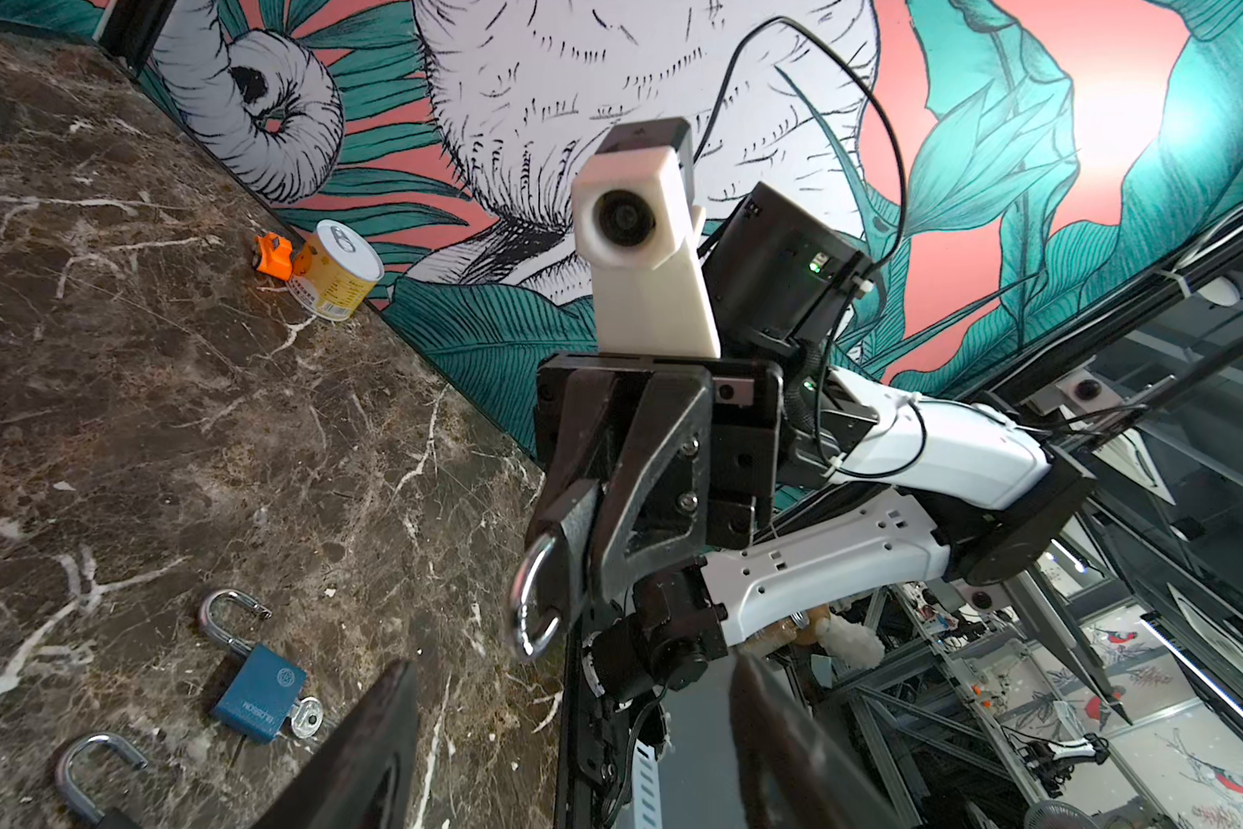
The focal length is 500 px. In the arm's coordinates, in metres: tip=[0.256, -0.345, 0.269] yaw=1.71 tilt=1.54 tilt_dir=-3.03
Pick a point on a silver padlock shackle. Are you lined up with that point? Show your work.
Silver padlock shackle: pixel (117, 743)
Spot straight below the gripper: below the picture
Error right in the picture: about -0.043 m
Error up in the picture: about 0.074 m
Picture right, in the arm's axes = (cos(yaw), sin(yaw)) = (cos(1.71), sin(1.71)) = (-0.139, 0.990)
Picture up, in the arm's axes = (-sin(yaw), cos(yaw)) = (-0.990, -0.139)
Move = error right * picture right + error up * picture up = -0.043 * (-0.139, 0.990) + 0.074 * (-0.990, -0.139) = (-0.067, -0.053) m
Goal = tip + move = (0.256, -0.345) + (-0.067, -0.053) = (0.189, -0.398) m
Distance to move = sqrt((-0.067)^2 + (-0.053)^2) = 0.085 m
Lined up (within 0.02 m)? 0.085 >= 0.02, so no
